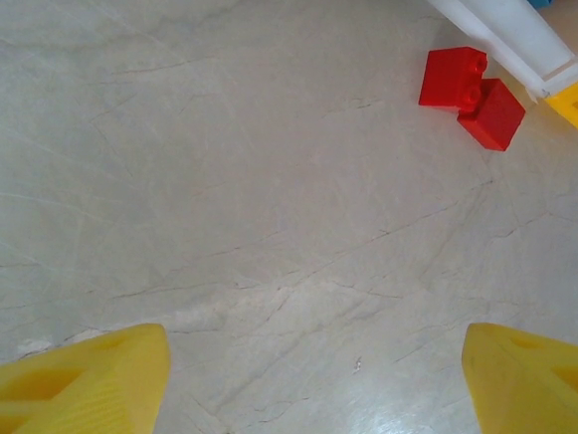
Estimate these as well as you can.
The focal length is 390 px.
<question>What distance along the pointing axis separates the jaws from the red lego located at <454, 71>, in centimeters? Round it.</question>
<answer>Close to 15 centimeters.</answer>
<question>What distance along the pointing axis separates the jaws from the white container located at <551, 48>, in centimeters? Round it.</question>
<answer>Close to 16 centimeters.</answer>
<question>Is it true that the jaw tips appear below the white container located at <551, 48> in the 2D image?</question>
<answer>Yes.</answer>
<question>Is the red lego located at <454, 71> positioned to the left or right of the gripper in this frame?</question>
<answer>Going by the photo, right.</answer>
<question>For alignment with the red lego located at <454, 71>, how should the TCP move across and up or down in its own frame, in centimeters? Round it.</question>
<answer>The sideways and vertical offset from the gripper's axis to the red lego located at <454, 71> is 8 centimeters to the right and 4 centimeters up.</answer>
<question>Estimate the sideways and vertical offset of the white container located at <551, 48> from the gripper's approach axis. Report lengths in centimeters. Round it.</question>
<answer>It's 13 centimeters to the right and 5 centimeters up.</answer>
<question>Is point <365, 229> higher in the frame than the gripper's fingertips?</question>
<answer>Yes.</answer>
